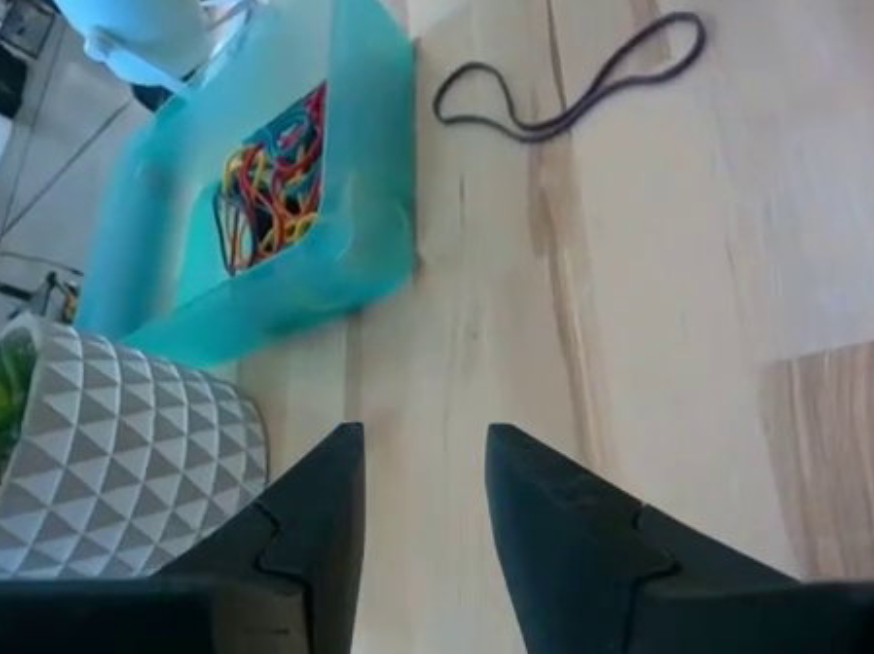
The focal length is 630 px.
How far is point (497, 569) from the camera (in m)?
0.224
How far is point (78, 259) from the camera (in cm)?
320.2
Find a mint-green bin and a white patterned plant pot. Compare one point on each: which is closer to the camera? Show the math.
Mint-green bin: pixel (197, 316), depth ≈ 31.9 cm
White patterned plant pot: pixel (137, 470), depth ≈ 27.7 cm
Compare the depths: 27.7 < 31.9
Closer: white patterned plant pot
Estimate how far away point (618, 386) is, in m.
0.213
